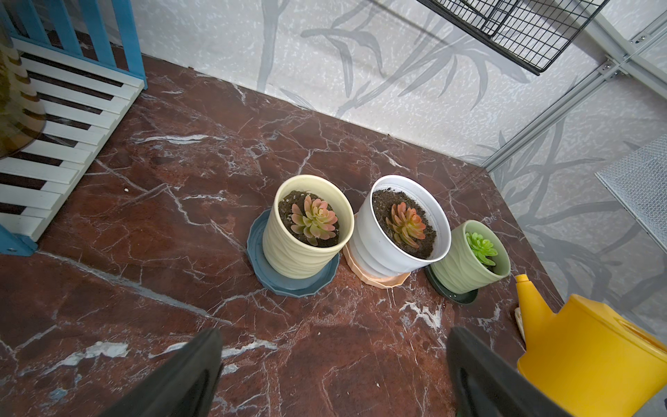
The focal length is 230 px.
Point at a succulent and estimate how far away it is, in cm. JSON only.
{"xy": [406, 225], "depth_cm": 33.6}
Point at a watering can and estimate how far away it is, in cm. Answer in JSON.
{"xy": [591, 359], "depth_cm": 25.9}
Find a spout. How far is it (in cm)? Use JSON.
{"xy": [536, 311], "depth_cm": 32.9}
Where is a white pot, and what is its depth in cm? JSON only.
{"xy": [297, 259], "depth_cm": 27.3}
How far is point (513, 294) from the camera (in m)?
0.520
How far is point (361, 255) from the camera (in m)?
0.342
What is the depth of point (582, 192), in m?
0.637
